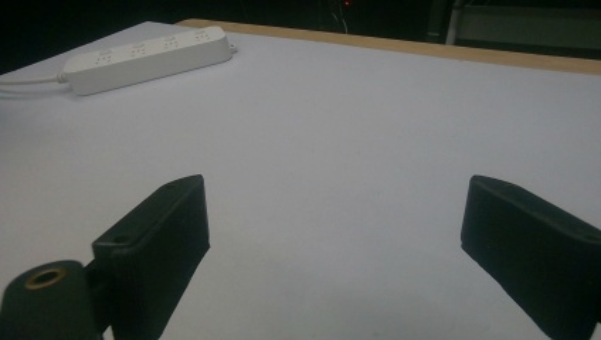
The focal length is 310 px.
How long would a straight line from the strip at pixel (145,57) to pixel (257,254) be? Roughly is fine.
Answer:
They're about 317 millimetres apart.
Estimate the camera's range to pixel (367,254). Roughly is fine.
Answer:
The camera is 183 millimetres from pixel (367,254).
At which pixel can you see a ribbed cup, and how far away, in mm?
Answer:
I can't spot any ribbed cup.
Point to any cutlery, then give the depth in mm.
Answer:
No cutlery in view, so I can't say.
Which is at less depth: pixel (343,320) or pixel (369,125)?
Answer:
Pixel (343,320), by the look of it.
